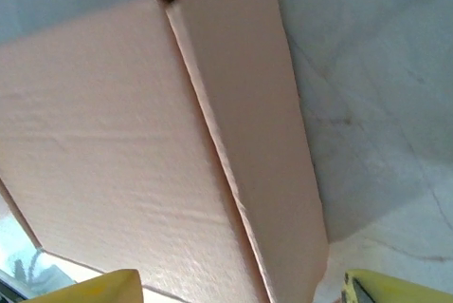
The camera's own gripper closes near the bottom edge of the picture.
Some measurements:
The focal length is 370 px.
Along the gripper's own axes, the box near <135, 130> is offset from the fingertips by 28 millimetres to the left, 33 millimetres up and 23 millimetres forward.
